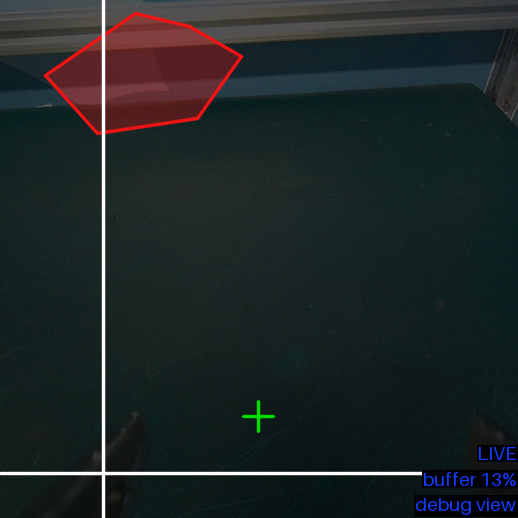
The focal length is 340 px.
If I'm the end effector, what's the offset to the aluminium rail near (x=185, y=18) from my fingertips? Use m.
0.119 metres to the left, 0.137 metres up, 0.339 metres forward
